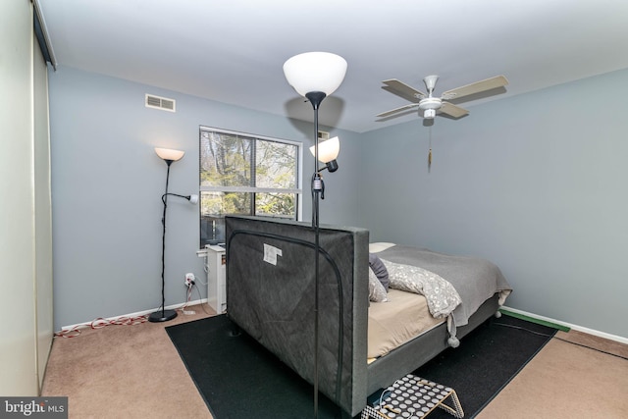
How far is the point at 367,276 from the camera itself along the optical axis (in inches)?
57.1

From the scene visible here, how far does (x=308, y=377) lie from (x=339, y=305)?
591mm

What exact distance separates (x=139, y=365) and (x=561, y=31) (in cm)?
395

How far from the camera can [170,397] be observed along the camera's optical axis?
6.08ft

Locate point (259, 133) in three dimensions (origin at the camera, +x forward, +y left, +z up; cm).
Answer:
(396, 74, 102)

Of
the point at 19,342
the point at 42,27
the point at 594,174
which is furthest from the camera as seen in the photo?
the point at 594,174

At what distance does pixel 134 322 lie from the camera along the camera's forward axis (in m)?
2.94

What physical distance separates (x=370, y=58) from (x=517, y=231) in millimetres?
2557

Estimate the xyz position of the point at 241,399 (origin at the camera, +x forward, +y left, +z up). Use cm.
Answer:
(185, 46, -121)

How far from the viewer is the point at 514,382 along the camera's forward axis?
2.06m

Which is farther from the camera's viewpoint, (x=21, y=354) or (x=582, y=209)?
(x=582, y=209)

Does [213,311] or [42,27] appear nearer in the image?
[42,27]

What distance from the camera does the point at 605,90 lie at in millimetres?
2760

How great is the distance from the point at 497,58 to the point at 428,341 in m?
2.39

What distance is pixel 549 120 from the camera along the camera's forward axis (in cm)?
310

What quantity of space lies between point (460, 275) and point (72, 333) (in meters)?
3.52

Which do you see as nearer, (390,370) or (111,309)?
(390,370)

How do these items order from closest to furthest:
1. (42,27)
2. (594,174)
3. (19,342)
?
(19,342)
(42,27)
(594,174)

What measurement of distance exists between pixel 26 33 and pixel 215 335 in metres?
2.49

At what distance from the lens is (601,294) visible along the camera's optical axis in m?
2.81

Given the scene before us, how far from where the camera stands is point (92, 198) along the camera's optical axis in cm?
282

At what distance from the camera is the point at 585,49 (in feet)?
7.68

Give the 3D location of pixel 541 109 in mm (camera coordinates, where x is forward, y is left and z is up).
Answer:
(3148, -2453, 1081)
